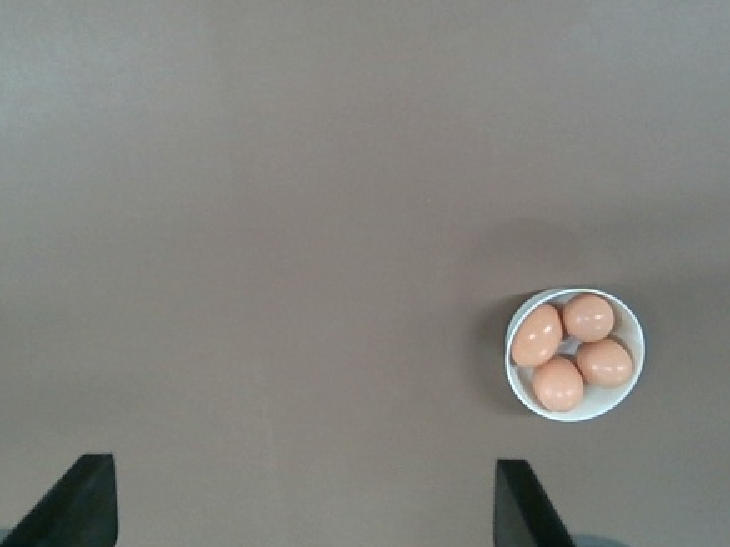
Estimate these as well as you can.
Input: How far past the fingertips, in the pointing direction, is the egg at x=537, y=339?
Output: The remaining forward travel before the fingers are even with the egg at x=537, y=339 is 0.368 m.
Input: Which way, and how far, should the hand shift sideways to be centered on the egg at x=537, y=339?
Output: Measured sideways from the fingers, the position of the egg at x=537, y=339 is 0.168 m right.
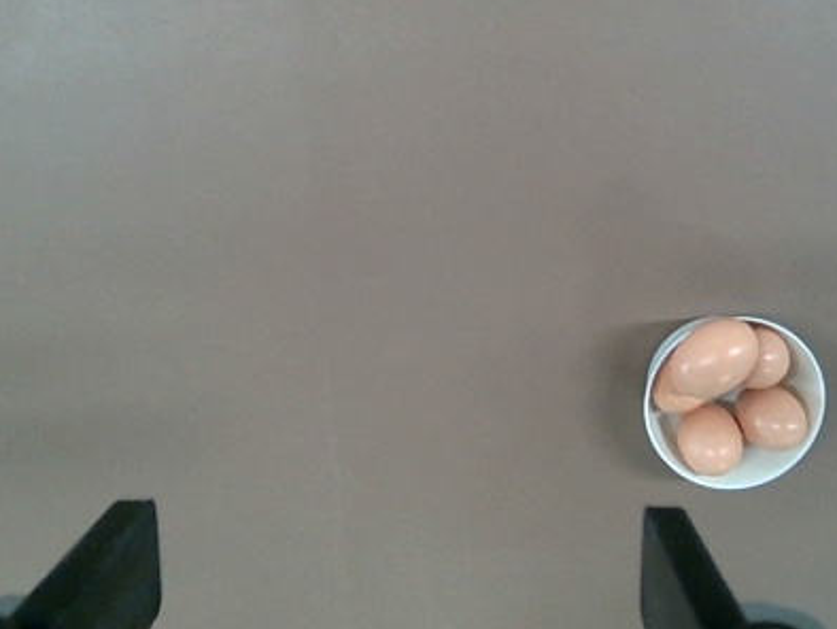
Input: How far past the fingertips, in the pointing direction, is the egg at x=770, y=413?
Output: The remaining forward travel before the fingers are even with the egg at x=770, y=413 is 0.362 m.
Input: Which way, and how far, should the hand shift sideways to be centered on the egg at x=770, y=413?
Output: Measured sideways from the fingers, the position of the egg at x=770, y=413 is 0.217 m right.
